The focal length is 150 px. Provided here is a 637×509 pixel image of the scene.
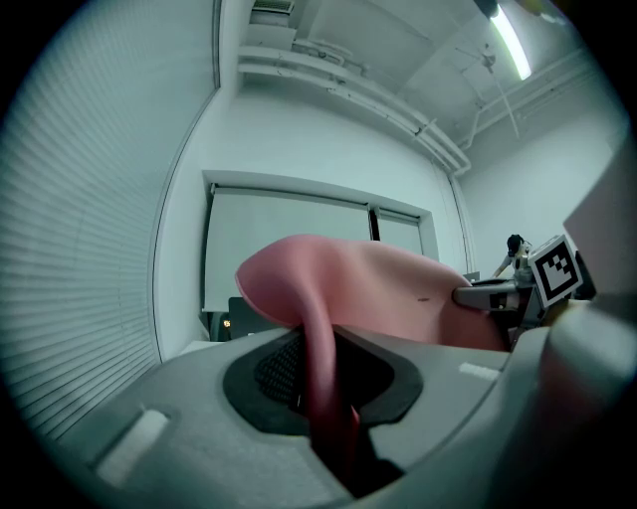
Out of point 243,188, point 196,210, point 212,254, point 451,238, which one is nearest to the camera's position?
point 196,210

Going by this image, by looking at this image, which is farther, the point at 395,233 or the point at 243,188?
the point at 395,233

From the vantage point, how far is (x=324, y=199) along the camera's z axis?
119.8 centimetres

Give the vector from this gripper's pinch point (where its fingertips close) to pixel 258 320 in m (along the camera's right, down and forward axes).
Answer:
(-0.325, 0.311, 0.615)

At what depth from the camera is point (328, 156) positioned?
43.99 inches

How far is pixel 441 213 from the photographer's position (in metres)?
1.690

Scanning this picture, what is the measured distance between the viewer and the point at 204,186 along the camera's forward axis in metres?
0.815

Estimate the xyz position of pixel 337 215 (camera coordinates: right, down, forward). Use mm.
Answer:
(161, -304, 1217)

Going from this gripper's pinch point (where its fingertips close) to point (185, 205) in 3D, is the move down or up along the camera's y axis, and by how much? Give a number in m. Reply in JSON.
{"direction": "up", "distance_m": 0.297}

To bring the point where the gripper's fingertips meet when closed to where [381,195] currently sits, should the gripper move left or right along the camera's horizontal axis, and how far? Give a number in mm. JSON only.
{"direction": "right", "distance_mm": 561}

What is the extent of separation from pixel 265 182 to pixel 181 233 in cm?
63.0

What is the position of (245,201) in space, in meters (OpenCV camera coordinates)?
(-0.514, -0.357, 0.971)

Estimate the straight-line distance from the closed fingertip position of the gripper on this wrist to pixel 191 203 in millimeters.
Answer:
977

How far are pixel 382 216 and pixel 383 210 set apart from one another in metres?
0.063

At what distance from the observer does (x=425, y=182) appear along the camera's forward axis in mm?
1666

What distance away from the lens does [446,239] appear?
162.3 cm

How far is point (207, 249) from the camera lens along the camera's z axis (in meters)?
0.841

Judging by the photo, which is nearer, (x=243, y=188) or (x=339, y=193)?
(x=243, y=188)

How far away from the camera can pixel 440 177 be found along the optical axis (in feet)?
6.412

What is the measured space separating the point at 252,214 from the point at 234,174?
295 mm

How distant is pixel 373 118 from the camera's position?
139.1 cm

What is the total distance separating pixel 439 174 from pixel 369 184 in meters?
1.901

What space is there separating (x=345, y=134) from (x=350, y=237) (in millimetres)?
1041

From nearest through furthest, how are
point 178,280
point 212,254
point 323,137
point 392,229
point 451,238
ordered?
point 178,280
point 212,254
point 323,137
point 392,229
point 451,238

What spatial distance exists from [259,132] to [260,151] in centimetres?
21.2

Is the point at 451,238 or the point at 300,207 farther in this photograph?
the point at 451,238

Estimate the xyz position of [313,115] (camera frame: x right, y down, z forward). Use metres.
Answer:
(-0.051, -1.324, 1.164)
